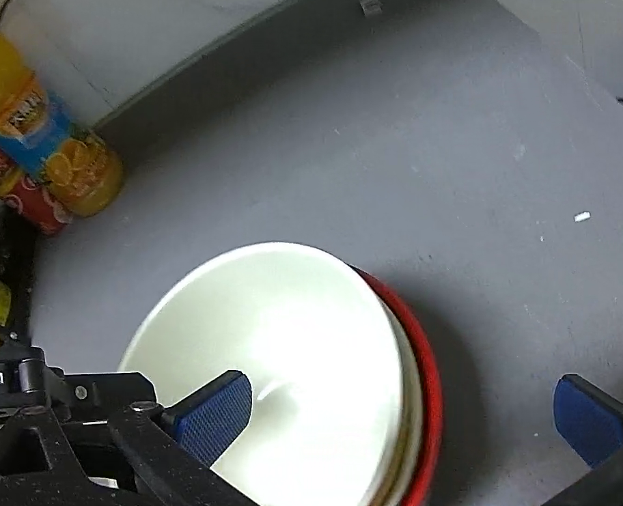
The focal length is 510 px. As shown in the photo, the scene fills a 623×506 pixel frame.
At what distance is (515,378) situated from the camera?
9.44 inches

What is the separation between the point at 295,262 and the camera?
19.6 cm

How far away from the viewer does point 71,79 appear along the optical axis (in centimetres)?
48.6

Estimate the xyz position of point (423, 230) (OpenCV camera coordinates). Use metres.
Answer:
(0.070, -0.014, 0.313)

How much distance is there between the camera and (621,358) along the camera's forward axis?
0.216 metres

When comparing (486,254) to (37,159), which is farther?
(37,159)

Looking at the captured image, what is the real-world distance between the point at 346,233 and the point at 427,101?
12.6 centimetres

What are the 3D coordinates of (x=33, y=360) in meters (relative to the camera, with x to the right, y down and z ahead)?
(-0.083, 0.030, 0.131)

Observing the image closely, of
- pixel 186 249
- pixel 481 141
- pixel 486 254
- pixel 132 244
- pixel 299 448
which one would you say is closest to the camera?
pixel 299 448

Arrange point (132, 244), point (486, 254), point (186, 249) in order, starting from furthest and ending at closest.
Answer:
point (132, 244), point (186, 249), point (486, 254)

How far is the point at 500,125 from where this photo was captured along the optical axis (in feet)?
1.075

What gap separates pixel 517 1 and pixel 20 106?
1.834 ft

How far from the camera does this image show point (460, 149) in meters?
0.333

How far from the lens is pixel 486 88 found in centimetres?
35.1

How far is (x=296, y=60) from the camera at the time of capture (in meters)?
0.487

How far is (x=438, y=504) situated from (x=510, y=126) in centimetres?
24.7

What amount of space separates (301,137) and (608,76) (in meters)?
0.536

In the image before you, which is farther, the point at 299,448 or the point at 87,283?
the point at 87,283

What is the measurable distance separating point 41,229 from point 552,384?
54.2 cm

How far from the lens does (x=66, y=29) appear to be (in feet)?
1.452

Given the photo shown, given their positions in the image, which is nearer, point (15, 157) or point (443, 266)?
point (443, 266)

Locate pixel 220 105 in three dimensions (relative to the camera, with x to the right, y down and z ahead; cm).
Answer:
(-9.8, -15.1, 50.7)

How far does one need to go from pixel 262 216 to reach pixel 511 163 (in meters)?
0.187
